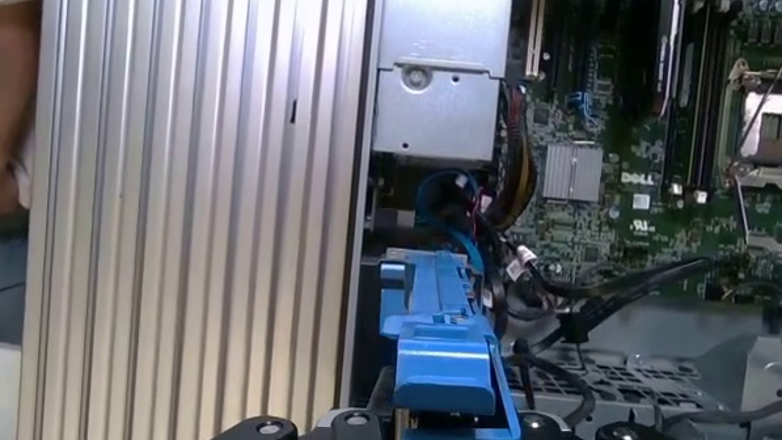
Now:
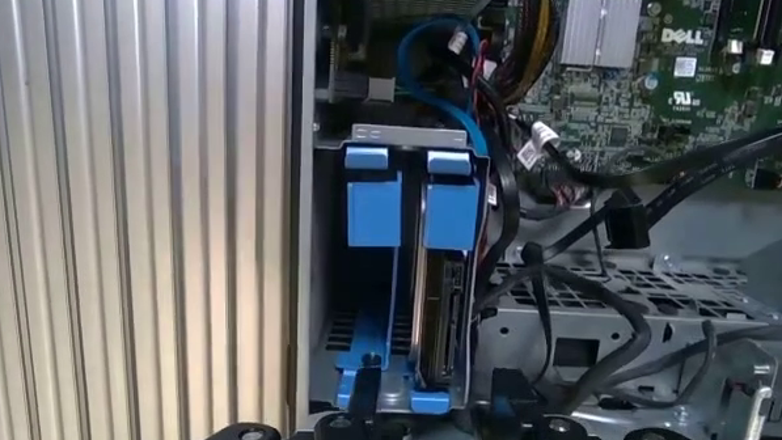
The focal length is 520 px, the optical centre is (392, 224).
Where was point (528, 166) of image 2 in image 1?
[514, 279]
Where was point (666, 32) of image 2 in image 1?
[624, 175]
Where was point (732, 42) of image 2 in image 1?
[674, 185]
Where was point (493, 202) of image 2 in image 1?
[489, 305]
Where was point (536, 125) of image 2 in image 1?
[520, 247]
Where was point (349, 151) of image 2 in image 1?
[383, 266]
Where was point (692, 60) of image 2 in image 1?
[646, 196]
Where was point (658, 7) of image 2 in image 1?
[616, 156]
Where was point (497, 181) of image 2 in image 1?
[491, 289]
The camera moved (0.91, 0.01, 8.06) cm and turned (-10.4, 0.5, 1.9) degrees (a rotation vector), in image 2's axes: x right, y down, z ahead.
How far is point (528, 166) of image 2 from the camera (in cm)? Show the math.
In image 1: (514, 279)
Lens distortion: small
Corrected for the turn = (514, 279) rotated by (10.4, -0.5, -1.9) degrees = (509, 180)
Shift in x = 509 − 528 = -19 px
Pixels from centre = 509 − 392 = 117 px
Depth = (focal length × move right − pixels from centre × move ahead) ÷ shift = (520 × 0.91 − 117 × 8.06) ÷ (-19) = (473.2 − 943.02) ÷ (-19) = -469.82 ÷ (-19) = 24.7 cm
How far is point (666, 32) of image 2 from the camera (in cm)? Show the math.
In image 1: (624, 175)
Lens distortion: small
Corrected for the turn = (624, 175) rotated by (10.4, -0.5, -1.9) degrees = (623, 69)
Shift in x = 623 − 666 = -43 px
Pixels from centre = 623 − 392 = 231 px
Depth = (focal length × move right − pixels from centre × move ahead) ÷ shift = (520 × 0.91 − 231 × 8.06) ÷ (-43) = (473.2 − 1861.86) ÷ (-43) = -1388.66 ÷ (-43) = 32.3 cm
